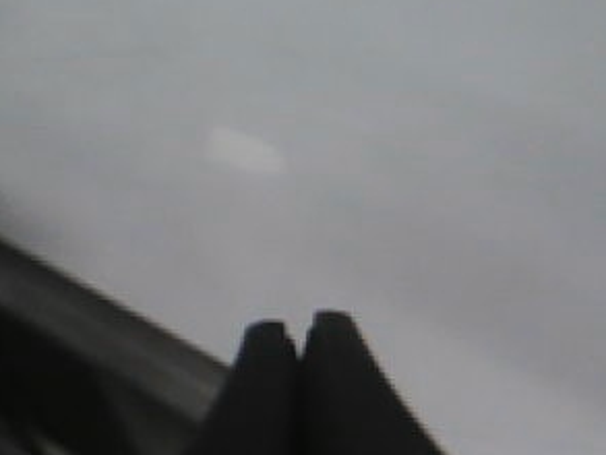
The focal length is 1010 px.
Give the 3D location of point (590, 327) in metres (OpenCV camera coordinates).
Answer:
(0.066, 0.023, 0.235)

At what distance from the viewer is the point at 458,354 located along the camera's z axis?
25.1cm

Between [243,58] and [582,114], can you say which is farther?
[243,58]

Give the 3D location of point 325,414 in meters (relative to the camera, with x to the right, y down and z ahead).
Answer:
(0.002, 0.016, 0.092)

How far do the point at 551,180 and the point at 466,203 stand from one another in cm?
2.2

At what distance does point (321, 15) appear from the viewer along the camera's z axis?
263 millimetres

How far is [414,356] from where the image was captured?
0.843 ft

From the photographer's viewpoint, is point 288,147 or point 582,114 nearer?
point 582,114

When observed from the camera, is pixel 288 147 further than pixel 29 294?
No

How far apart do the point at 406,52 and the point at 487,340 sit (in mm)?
73

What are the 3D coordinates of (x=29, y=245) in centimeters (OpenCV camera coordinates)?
(-8.5, 0.5, 31.7)

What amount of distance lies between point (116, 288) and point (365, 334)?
8.0 centimetres

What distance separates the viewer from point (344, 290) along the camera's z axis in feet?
0.87

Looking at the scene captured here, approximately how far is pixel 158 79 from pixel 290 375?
0.670ft

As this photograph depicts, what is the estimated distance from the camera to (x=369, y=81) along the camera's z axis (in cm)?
25.7

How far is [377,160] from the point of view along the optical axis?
0.845 ft

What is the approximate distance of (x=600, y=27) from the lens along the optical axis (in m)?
0.23

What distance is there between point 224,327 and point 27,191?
83 millimetres

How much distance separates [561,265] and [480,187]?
0.086 ft

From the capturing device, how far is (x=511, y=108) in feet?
0.79

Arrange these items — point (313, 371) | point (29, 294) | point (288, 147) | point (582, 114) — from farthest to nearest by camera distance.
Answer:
1. point (29, 294)
2. point (288, 147)
3. point (582, 114)
4. point (313, 371)

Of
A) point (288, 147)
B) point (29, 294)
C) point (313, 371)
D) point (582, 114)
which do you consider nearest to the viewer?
point (313, 371)

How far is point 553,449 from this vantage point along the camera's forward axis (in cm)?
24.1
